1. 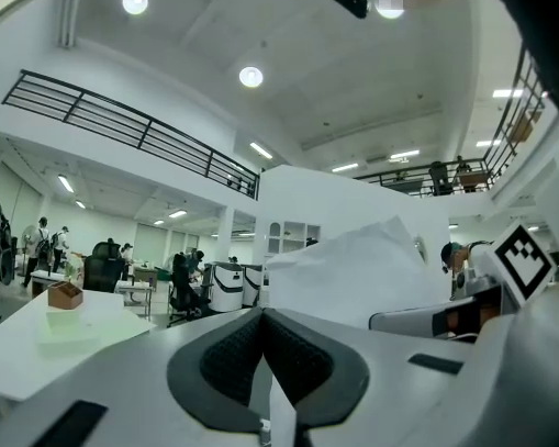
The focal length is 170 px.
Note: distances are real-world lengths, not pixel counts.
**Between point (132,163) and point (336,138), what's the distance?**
22.1 ft

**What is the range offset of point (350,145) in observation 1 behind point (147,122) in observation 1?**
13.3 ft

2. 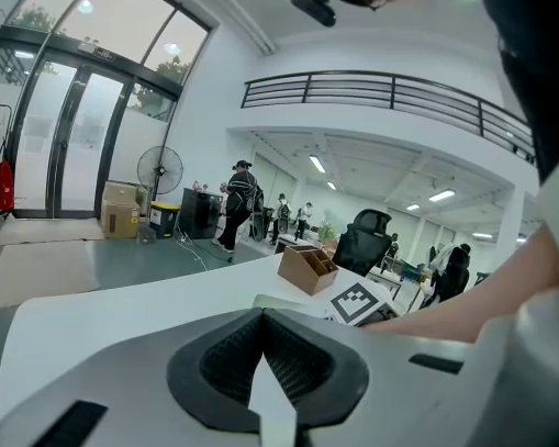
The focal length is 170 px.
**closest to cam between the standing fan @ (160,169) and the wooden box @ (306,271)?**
The wooden box

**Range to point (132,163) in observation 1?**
6.8 ft

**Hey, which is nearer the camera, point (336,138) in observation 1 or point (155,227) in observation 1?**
Point (155,227) in observation 1

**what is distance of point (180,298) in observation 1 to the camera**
6.4 ft

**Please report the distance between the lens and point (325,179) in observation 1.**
10.8 ft

